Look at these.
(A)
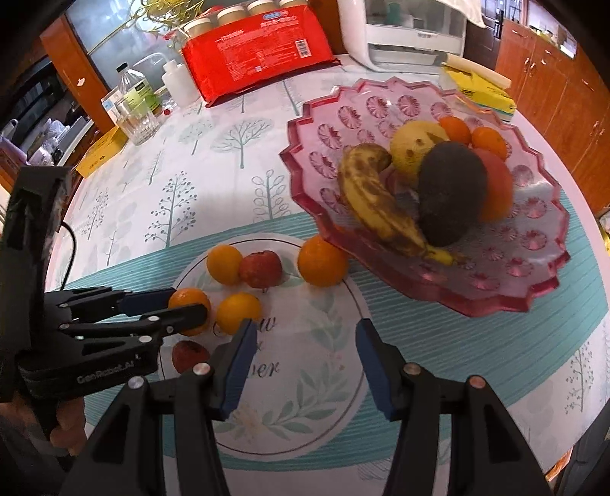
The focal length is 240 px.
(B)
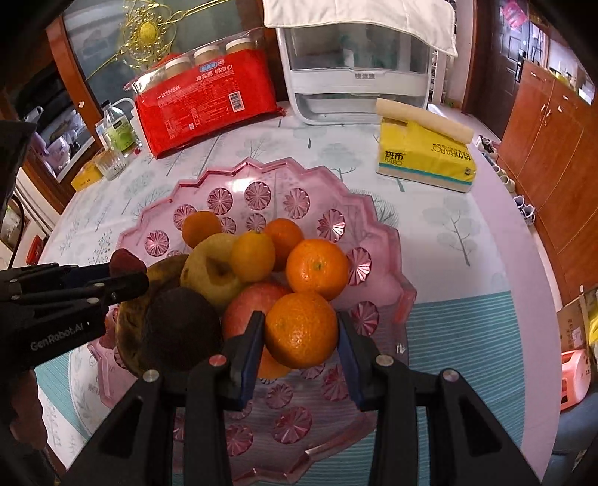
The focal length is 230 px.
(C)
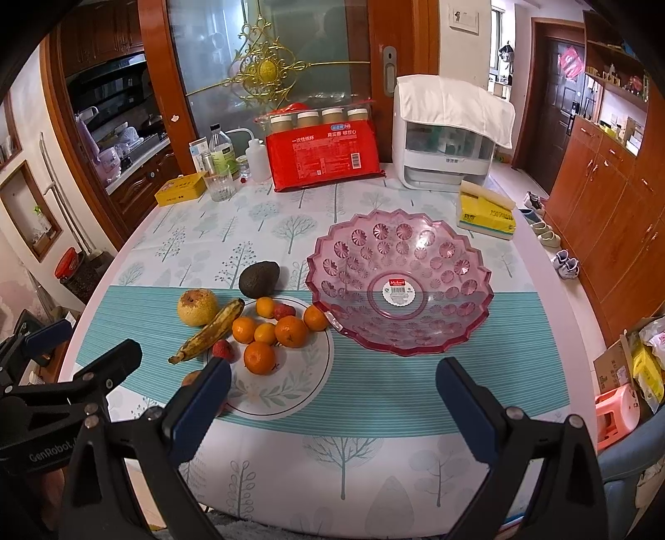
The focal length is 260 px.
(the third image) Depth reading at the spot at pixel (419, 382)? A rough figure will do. Depth: 31 centimetres.
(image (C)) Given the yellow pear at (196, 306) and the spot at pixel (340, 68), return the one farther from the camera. It's the spot at pixel (340, 68).
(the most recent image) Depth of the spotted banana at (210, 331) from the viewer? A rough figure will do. Approximately 35 centimetres.
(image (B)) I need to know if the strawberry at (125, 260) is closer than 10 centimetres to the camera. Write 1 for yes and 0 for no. 0
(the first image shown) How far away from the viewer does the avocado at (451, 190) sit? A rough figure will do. 12 centimetres from the camera.
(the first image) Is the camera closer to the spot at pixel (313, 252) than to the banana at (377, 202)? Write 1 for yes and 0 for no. 0
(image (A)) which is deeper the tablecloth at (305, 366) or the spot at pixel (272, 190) The spot at pixel (272, 190) lies farther out.
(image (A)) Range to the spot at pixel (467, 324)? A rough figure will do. The spot at pixel (467, 324) sits about 16 centimetres away.
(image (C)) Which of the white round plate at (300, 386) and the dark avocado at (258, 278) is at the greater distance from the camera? Farther: the dark avocado
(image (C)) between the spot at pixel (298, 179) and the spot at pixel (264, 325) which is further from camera The spot at pixel (298, 179).
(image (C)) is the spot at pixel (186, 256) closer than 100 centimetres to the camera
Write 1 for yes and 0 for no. 1
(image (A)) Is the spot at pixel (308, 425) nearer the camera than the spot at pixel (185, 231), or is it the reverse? Should be the spot at pixel (308, 425).
